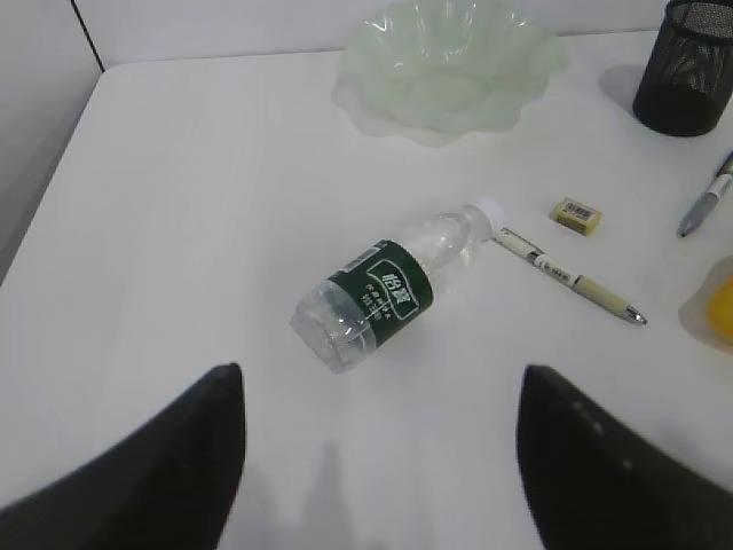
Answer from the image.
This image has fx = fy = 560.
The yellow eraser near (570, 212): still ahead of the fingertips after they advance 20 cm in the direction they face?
Yes
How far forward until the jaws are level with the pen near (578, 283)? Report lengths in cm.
28.9 cm
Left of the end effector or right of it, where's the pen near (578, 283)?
Right
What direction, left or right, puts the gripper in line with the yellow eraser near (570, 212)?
Right
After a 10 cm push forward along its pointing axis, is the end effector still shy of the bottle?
Yes
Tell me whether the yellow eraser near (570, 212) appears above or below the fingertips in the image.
Above
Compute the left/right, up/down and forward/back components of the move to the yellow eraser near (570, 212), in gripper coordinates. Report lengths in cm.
16.3 cm to the right, then 5.9 cm down, then 34.8 cm forward
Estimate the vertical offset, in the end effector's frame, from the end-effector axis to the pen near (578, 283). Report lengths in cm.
9.7 cm down
